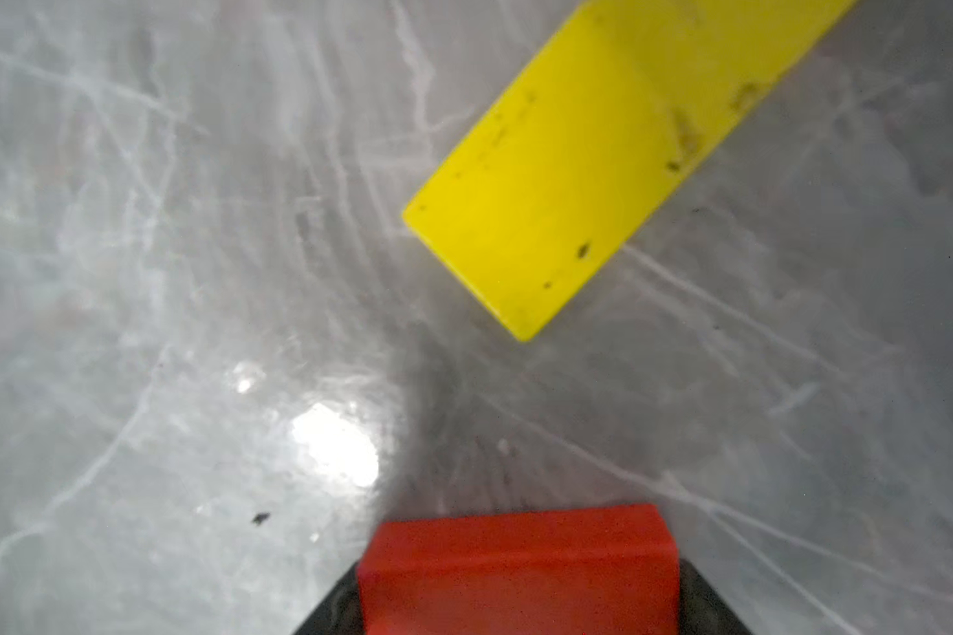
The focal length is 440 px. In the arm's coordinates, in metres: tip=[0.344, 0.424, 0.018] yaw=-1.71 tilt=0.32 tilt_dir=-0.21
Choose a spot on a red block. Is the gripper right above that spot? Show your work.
Red block: pixel (517, 630)
Going straight down, the gripper lands at: (505, 586)
Gap right in the picture ≈ 0.003 m
Gap up in the picture ≈ 0.002 m
Picture right, in the arm's axes = (cos(yaw), sin(yaw)) = (cos(-1.71), sin(-1.71)) = (-0.139, -0.990)
Picture up, in the arm's axes = (-sin(yaw), cos(yaw)) = (0.990, -0.139)
Move = gap right × picture right + gap up × picture up = 0.003 × (-0.139, -0.990) + 0.002 × (0.990, -0.139) = (0.002, -0.003) m
Target = tip + move = (0.344, 0.424) + (0.002, -0.003) = (0.346, 0.421) m
Length of the move = √(0.002² + (-0.003)²) = 0.004 m
Lined up (within 0.02 m)? 0.004 < 0.02, so yes
